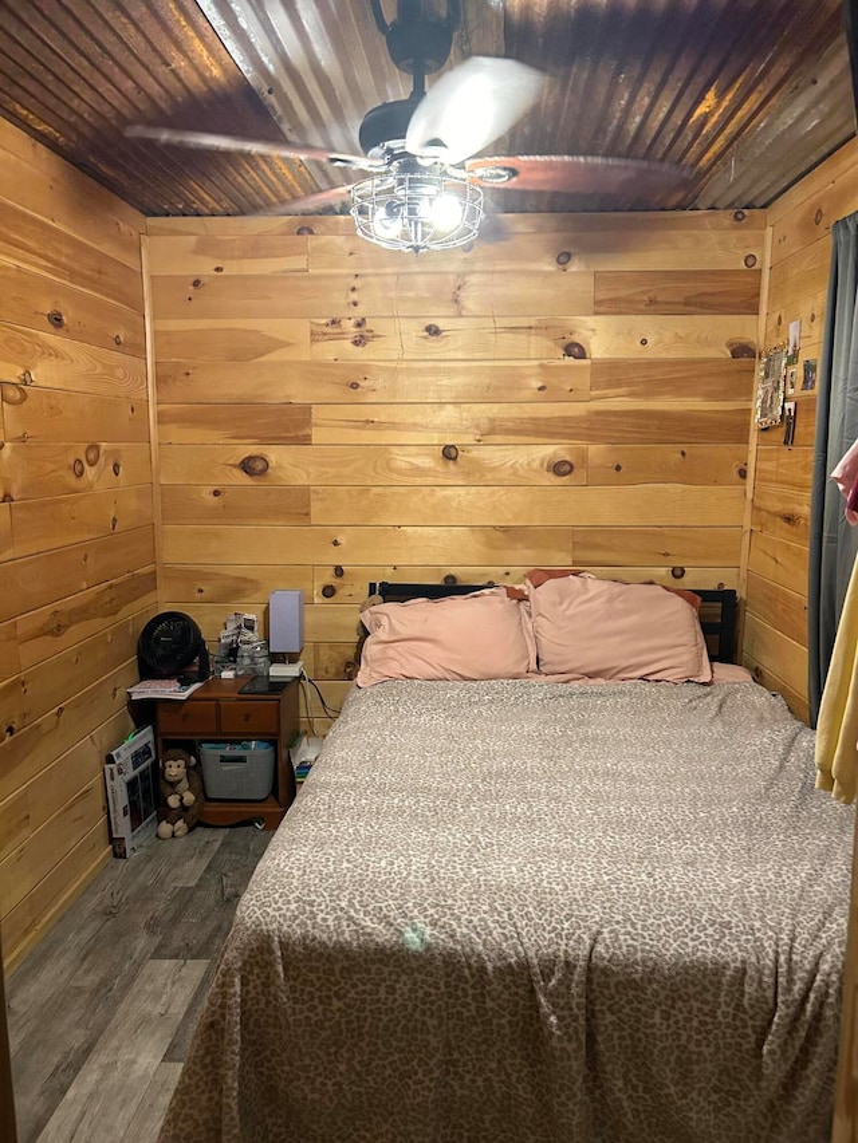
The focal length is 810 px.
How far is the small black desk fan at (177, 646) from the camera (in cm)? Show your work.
Edges: (136, 654), (209, 654)
True size ≈ 29.2 cm
Apparent size = 209 - 136 = 73 px
Distance = focal length · true size / apparent size = 810 · 29.2 / 73 = 324.0 cm
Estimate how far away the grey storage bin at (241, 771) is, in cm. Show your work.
Edges: (200, 771), (274, 771)
True size ≈ 28.7 cm
Apparent size = 274 - 200 = 74 px
Distance = focal length · true size / apparent size = 810 · 28.7 / 74 = 314.1 cm
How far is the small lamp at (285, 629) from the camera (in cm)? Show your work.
Edges: (285, 589), (285, 678)
True size ≈ 36.7 cm
Apparent size = 678 - 589 = 89 px
Distance = focal length · true size / apparent size = 810 · 36.7 / 89 = 334.0 cm
